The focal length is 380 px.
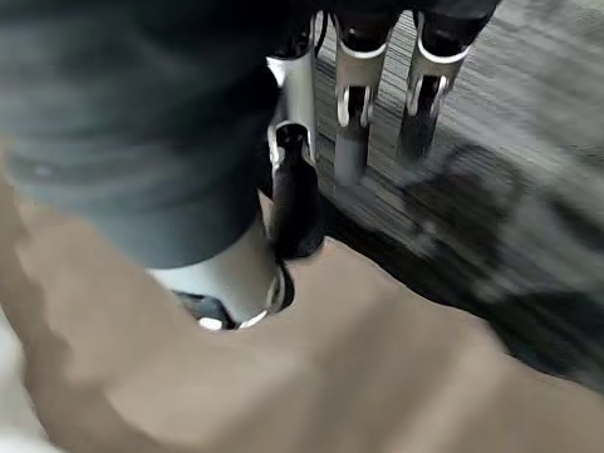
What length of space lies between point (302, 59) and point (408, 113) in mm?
49

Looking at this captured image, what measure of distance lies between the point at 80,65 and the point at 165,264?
0.141 feet

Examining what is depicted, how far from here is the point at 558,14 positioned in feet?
1.41

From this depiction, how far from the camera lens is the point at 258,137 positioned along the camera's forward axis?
68mm

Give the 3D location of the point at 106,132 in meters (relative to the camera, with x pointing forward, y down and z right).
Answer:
(0.054, -0.013, -0.027)

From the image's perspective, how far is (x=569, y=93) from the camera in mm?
446

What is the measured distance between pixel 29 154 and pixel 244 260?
0.143 ft

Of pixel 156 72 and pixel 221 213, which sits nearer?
pixel 156 72

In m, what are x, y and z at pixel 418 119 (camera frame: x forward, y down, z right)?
(0.140, -0.040, 0.044)

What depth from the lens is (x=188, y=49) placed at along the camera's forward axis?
1.95 inches

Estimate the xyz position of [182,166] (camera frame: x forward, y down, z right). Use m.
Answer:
(0.061, -0.010, -0.019)

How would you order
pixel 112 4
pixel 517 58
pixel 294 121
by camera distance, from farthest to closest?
pixel 517 58
pixel 294 121
pixel 112 4

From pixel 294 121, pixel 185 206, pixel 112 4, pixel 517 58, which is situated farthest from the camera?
pixel 517 58

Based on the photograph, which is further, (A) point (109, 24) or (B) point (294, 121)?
(B) point (294, 121)

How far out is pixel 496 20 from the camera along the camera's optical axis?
0.47m

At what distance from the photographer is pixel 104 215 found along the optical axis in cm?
6.8

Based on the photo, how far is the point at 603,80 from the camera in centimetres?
42.2

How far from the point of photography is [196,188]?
0.07 meters

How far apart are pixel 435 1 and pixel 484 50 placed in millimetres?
510

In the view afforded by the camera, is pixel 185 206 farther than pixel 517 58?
No

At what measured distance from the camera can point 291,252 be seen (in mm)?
108

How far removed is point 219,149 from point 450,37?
78 millimetres
